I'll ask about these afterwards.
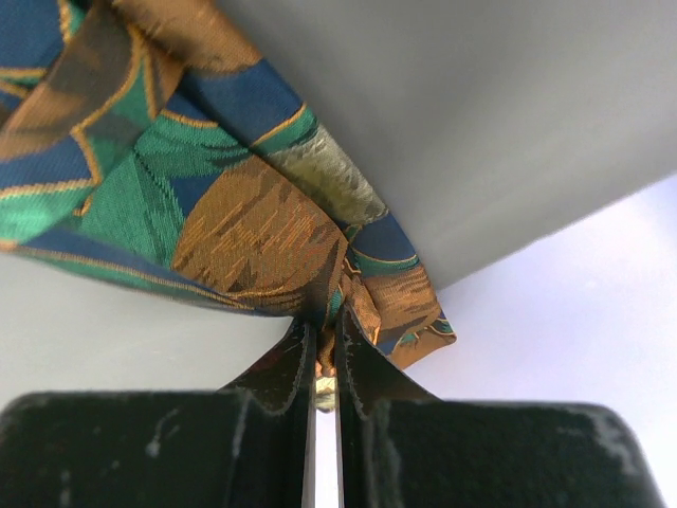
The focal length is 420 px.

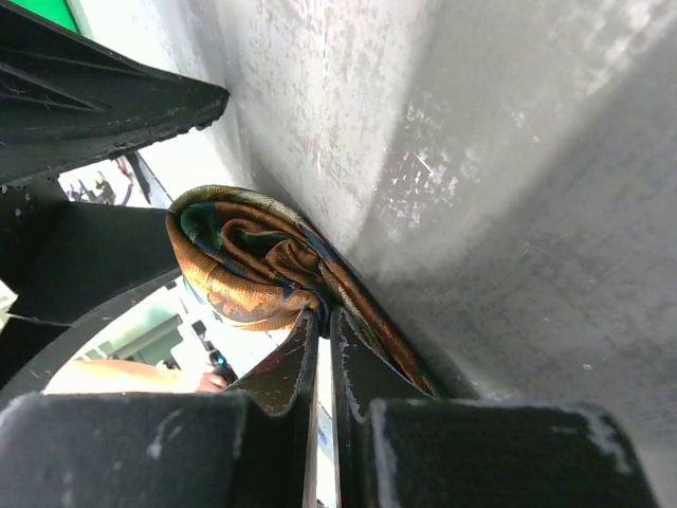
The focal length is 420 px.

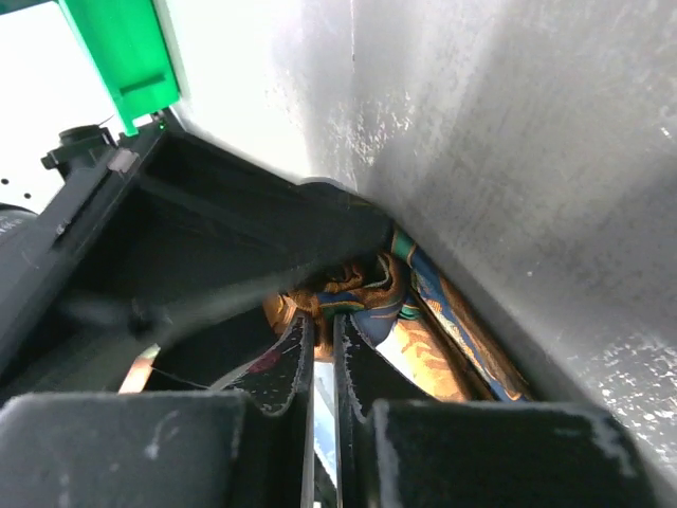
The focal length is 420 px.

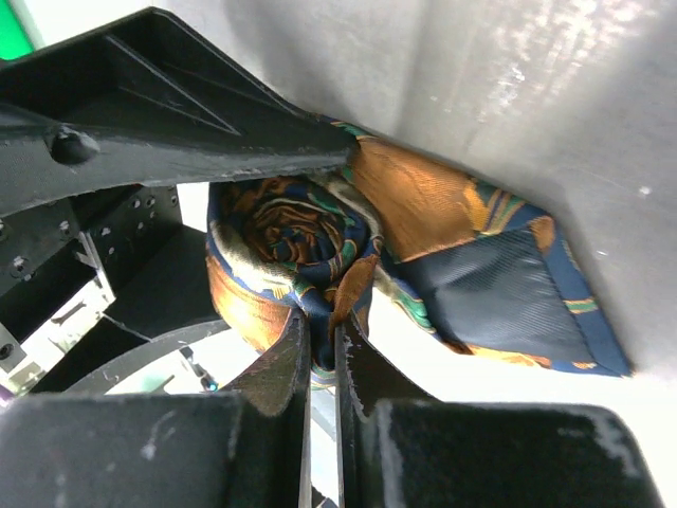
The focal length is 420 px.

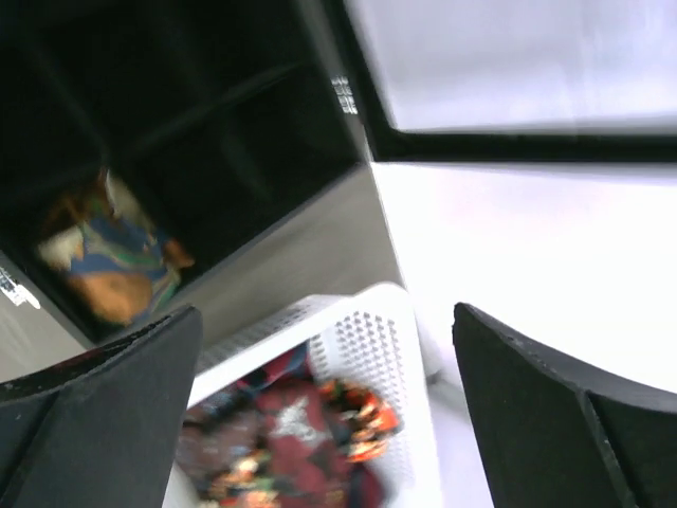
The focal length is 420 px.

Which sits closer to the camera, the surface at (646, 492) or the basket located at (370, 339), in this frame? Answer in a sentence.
That's the surface at (646, 492).
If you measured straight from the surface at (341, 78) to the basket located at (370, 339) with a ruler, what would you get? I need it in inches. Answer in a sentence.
I get 9.5 inches.
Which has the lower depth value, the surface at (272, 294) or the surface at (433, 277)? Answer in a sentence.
The surface at (272, 294) is closer.
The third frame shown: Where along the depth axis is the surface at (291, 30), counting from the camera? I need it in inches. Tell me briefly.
5.8 inches or so.
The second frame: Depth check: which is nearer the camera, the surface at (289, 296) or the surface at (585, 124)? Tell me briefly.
Going with the surface at (585, 124).
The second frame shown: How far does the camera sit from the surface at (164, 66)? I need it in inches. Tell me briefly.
About 7.0 inches.
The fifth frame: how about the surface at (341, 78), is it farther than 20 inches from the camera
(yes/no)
No.
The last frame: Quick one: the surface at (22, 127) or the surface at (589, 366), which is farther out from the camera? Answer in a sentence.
It would be the surface at (22, 127).
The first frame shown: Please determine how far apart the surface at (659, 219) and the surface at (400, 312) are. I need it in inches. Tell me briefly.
About 4.7 inches, straight-line.
